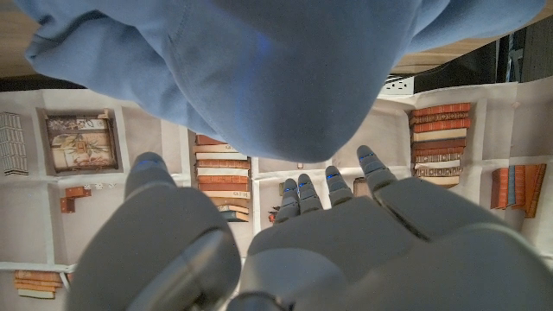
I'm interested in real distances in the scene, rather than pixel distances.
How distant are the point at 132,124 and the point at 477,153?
2.877 feet

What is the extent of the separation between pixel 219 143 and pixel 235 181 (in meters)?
0.093

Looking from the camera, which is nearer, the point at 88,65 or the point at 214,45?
the point at 214,45

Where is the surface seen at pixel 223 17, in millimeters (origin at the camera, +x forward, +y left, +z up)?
(109, 28, 75)

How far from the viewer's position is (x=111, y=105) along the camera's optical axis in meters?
0.441

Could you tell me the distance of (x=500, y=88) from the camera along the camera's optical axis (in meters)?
0.489

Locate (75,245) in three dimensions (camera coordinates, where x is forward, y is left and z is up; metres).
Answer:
(0.474, 0.486, -0.191)

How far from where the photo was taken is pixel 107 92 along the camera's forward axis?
19.3 cm

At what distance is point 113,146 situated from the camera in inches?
18.15

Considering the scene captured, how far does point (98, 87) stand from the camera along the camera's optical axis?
7.43 inches

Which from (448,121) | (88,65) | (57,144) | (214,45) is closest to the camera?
(214,45)

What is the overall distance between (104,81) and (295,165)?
371mm

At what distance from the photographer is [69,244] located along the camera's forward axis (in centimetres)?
47.2

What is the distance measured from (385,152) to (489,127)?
0.933ft

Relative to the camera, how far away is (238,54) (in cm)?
11.3

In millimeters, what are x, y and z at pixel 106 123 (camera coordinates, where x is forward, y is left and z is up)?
(450, 389, 83)

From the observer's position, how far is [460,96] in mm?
486

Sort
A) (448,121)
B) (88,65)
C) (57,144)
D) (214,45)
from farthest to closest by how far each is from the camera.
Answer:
(448,121) → (57,144) → (88,65) → (214,45)

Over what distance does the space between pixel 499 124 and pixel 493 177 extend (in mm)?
131

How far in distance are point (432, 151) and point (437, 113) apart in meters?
0.090

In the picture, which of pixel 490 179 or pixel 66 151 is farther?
pixel 490 179

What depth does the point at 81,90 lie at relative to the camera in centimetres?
43.0

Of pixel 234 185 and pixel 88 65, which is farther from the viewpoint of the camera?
pixel 234 185
